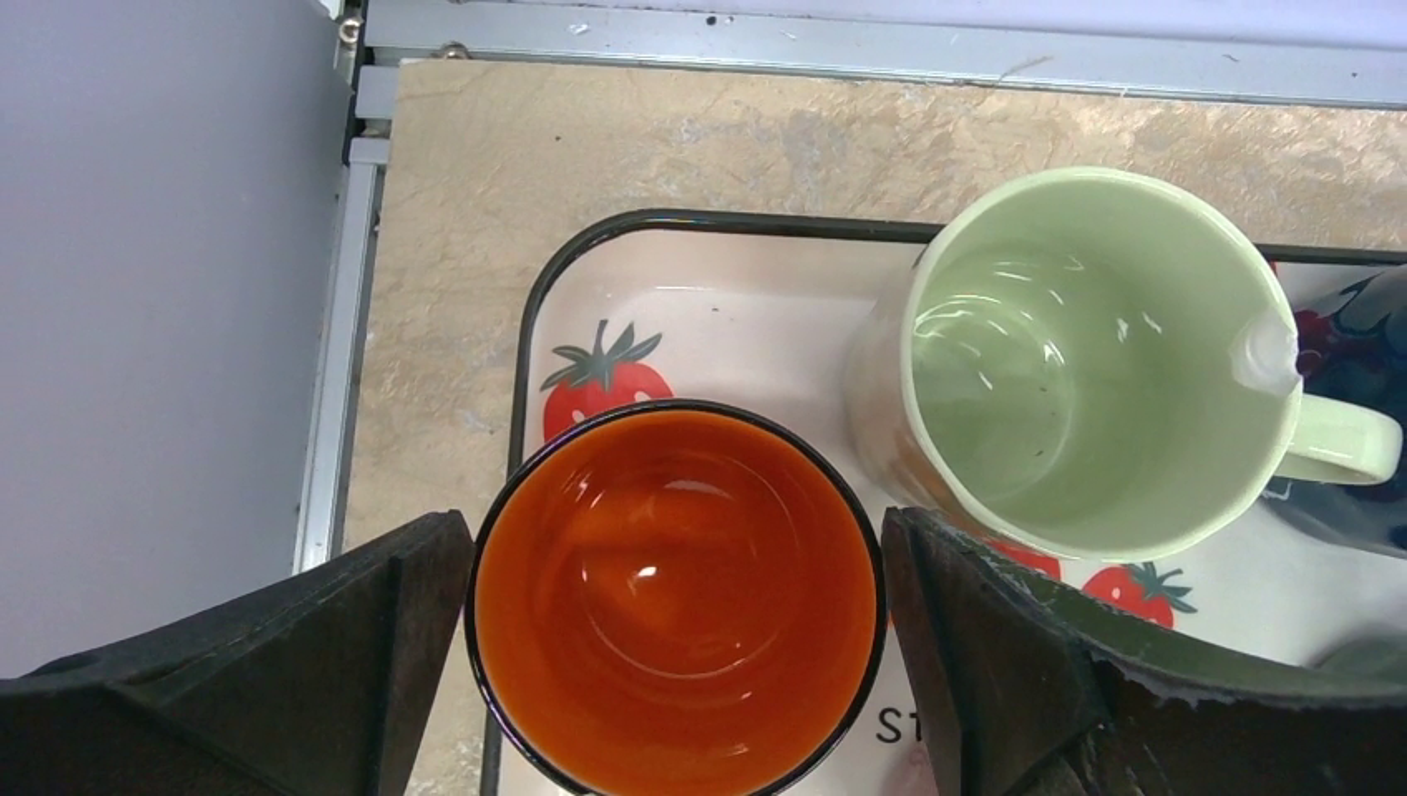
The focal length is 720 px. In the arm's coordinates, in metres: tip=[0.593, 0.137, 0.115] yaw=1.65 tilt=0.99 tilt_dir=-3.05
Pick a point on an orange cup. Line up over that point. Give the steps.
Orange cup: pixel (676, 612)
Going straight down, the gripper lands at: (684, 524)
Gap right in the image: about -0.002 m
Gap up in the image: about -0.022 m
Image right, in the arm's axes = (cos(yaw), sin(yaw)) = (cos(1.65), sin(1.65)) = (-0.079, 0.997)
Image up, in the arm's axes = (-sin(yaw), cos(yaw)) = (-0.997, -0.079)
Move = gap right * image right + gap up * image up = -0.002 * (-0.079, 0.997) + (-0.022) * (-0.997, -0.079) = (0.022, 0.000) m
Target = tip + move = (0.593, 0.137) + (0.022, 0.000) = (0.615, 0.137) m
Distance to move = sqrt(0.022^2 + 0.000^2) = 0.022 m
Lined up before the move (within 0.02 m)? 0.022 >= 0.02, so no
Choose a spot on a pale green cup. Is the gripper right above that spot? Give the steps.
Pale green cup: pixel (1082, 410)
Going straight down, the gripper lands at: (684, 524)
Gap right in the image: about 0.124 m
Gap up in the image: about 0.036 m
Image right, in the arm's axes = (cos(yaw), sin(yaw)) = (cos(1.65), sin(1.65)) = (-0.079, 0.997)
Image up, in the arm's axes = (-sin(yaw), cos(yaw)) = (-0.997, -0.079)
Move = gap right * image right + gap up * image up = 0.124 * (-0.079, 0.997) + 0.036 * (-0.997, -0.079) = (-0.046, 0.121) m
Target = tip + move = (0.593, 0.137) + (-0.046, 0.121) = (0.547, 0.258) m
Distance to move = sqrt((-0.046)^2 + 0.121^2) = 0.129 m
Lined up (within 0.02 m)? 0.129 >= 0.02, so no
